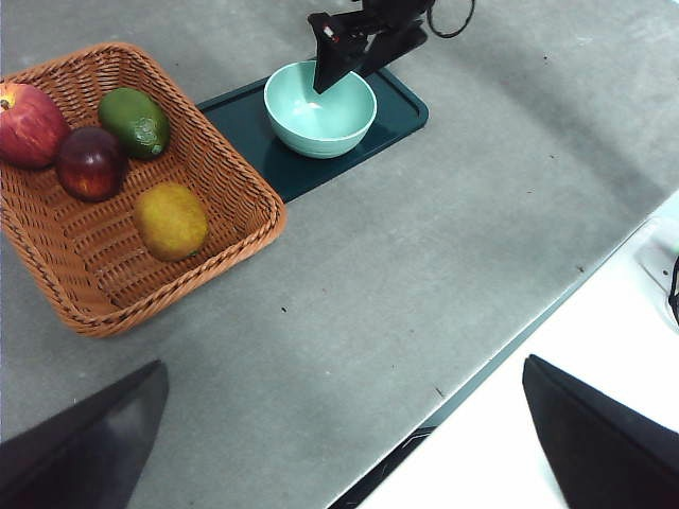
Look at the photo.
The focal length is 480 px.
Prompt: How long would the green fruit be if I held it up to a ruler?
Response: 0.075 meters, roughly.

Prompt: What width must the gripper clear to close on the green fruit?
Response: Looks like 0.048 meters.

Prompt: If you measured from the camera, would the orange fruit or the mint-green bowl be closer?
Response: Looks like the orange fruit.

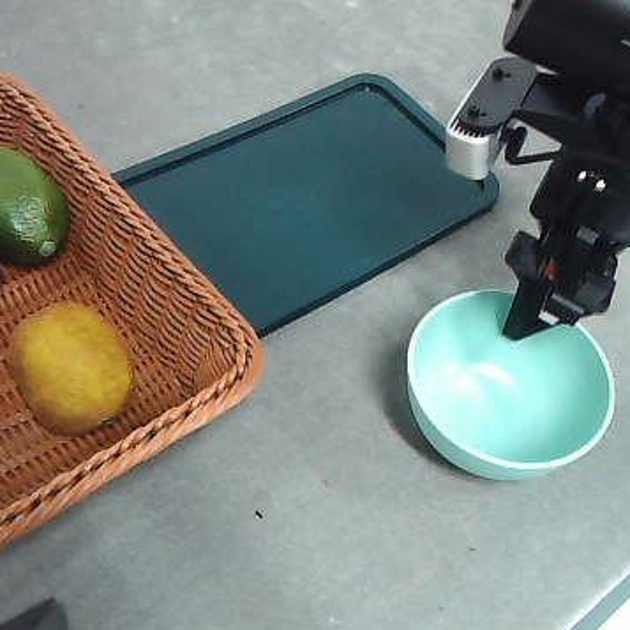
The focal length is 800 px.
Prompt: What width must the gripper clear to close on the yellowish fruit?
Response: Looks like 0.058 meters.

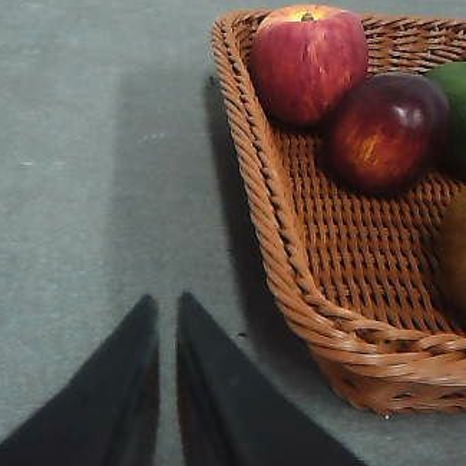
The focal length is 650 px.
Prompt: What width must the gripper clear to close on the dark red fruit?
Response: Looks like 0.069 meters.

